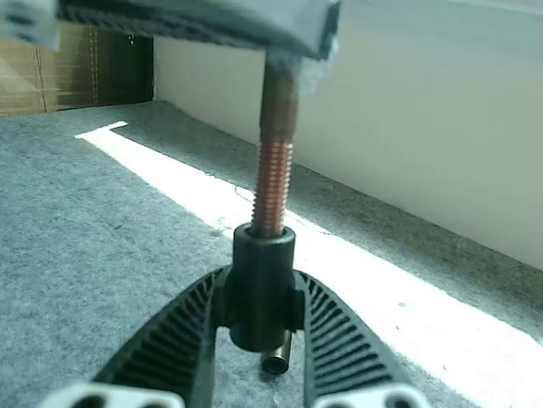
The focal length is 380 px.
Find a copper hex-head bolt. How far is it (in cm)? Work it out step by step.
Pixel: (280, 89)
Edges: (267, 236), (283, 61)
Size in the image = √((283 - 267)² + (236 - 61)²) = 176 px
Real size ≈ 5.1 cm
Depth = focal length · real size / size in the image = 380 · 5.1 / 176 = 11.0 cm
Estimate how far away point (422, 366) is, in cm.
28.4
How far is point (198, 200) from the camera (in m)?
0.448
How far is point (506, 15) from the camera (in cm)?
37.6
